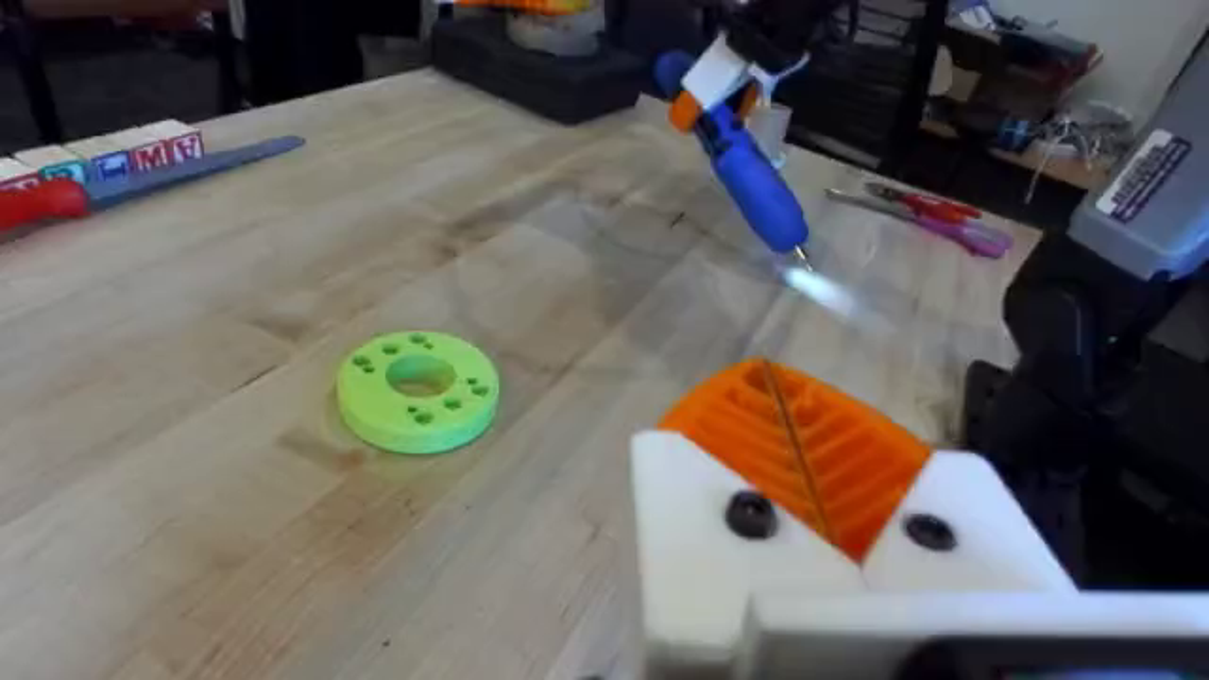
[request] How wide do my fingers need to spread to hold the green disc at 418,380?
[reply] Just about 8.5 centimeters.
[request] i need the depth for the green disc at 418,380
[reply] The camera is 40.6 centimeters from the green disc at 418,380.
